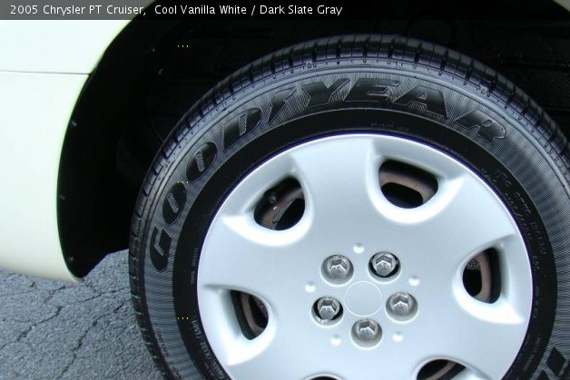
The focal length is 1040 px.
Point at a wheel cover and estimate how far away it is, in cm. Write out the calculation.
Position in the image: (363, 292)
Endpoints: (200, 276), (529, 306)
Span in the image = sqrt((529 - 200)^2 + (306 - 276)^2) = 330 px
Actual span: about 40.4 cm
Distance from the camera = focal length * actual span / span in the image = 1040 * 40.4 / 330 = 127.3 cm
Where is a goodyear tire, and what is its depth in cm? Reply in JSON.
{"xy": [366, 260], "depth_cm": 126.0}
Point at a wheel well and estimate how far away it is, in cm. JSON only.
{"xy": [503, 45], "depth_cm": 135.1}
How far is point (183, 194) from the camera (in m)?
1.250
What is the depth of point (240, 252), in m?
1.262
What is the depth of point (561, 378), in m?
1.304
